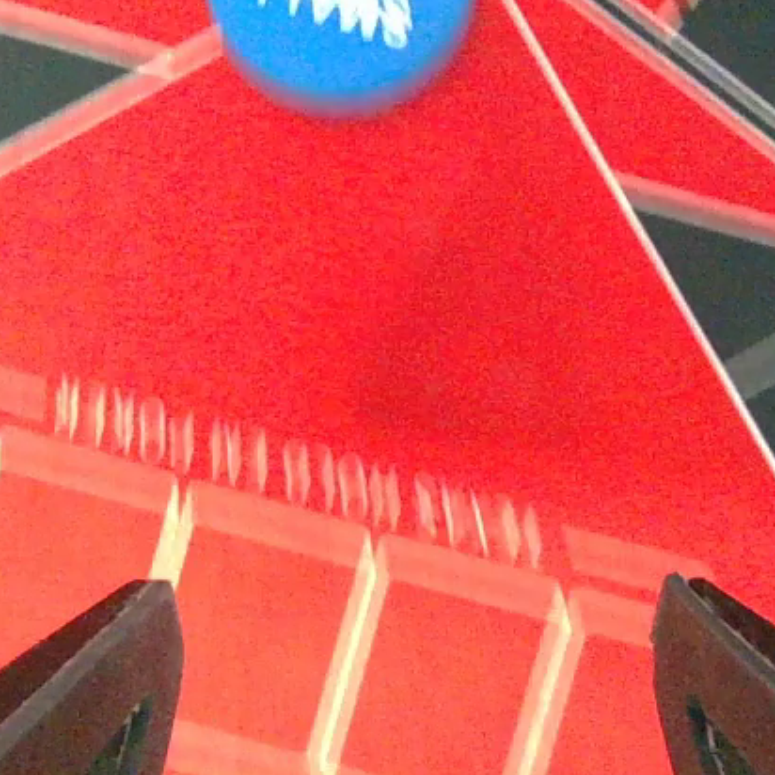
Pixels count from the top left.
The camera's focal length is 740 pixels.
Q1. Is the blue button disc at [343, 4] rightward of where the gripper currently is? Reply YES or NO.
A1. NO

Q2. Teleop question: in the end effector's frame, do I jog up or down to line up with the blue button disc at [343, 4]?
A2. up

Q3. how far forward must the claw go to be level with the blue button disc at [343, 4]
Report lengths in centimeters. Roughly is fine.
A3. approx. 7 centimeters

